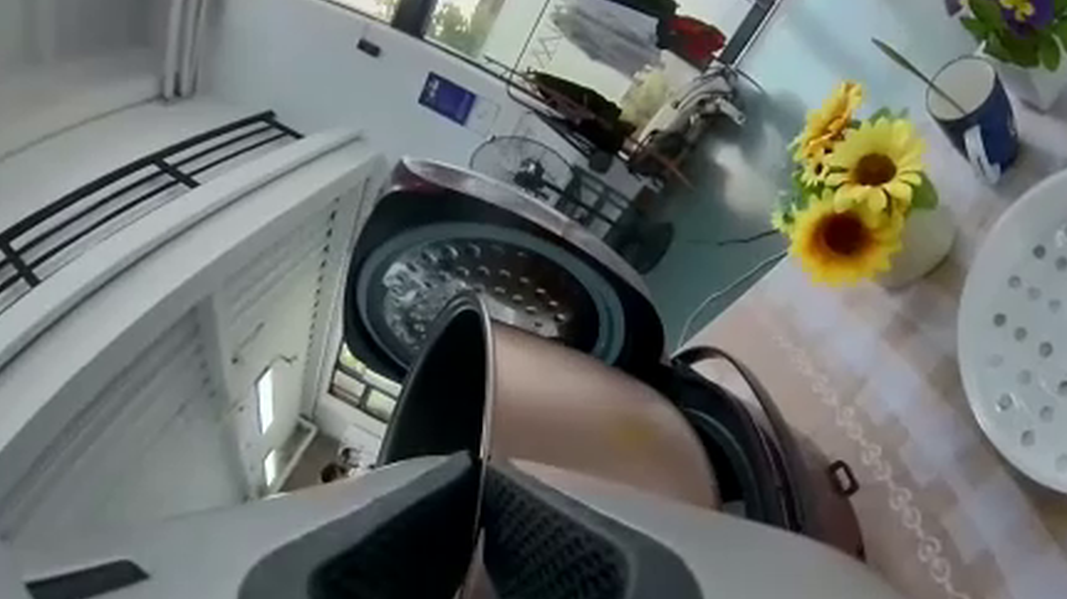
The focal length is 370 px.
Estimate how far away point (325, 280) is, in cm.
431.7
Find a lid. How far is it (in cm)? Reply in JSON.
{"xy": [449, 231], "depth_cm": 25.1}
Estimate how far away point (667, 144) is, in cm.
249.8
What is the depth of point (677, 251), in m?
2.206
